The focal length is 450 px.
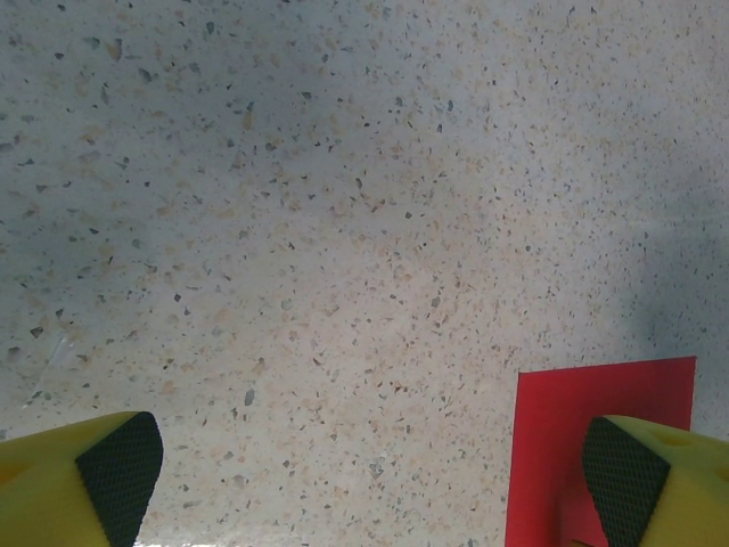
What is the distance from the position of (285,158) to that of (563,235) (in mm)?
155

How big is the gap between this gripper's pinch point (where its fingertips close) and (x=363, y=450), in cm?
9.0

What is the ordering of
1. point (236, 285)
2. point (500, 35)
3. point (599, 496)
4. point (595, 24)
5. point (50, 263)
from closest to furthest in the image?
point (599, 496) → point (50, 263) → point (236, 285) → point (500, 35) → point (595, 24)

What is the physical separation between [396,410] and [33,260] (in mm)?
135

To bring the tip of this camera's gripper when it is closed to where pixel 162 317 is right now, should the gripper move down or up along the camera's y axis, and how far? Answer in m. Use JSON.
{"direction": "up", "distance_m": 0.021}

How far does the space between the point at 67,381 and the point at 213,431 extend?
1.79 inches

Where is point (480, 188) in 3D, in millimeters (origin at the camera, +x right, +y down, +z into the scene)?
(52, -38, 200)

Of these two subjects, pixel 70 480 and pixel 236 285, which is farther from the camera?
pixel 236 285

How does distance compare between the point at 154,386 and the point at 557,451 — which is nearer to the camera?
the point at 154,386

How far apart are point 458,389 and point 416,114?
0.120 m

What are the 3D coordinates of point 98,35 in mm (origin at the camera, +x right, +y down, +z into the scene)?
(-75, -67, 123)

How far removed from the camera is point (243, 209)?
0.480ft

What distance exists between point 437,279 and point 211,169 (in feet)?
0.331

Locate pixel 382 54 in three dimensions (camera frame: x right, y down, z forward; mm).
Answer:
(7, -84, 170)

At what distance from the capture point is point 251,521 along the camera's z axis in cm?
15.3

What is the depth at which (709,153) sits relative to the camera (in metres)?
0.311

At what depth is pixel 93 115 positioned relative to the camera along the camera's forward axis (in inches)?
4.87

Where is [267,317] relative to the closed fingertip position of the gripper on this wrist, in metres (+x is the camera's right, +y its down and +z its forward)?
(-0.035, -0.019, 0.059)

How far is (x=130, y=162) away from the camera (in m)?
0.129

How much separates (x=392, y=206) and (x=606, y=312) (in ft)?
0.526

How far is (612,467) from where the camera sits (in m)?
0.083

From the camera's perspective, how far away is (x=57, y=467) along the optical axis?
6.8 cm

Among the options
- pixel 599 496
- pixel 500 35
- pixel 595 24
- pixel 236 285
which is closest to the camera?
pixel 599 496

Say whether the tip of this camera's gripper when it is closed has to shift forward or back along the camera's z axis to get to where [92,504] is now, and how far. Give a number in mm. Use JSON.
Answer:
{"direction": "back", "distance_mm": 20}

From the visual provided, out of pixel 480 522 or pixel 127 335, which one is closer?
pixel 127 335

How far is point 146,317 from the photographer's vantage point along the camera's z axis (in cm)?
13.3

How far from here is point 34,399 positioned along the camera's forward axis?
120mm
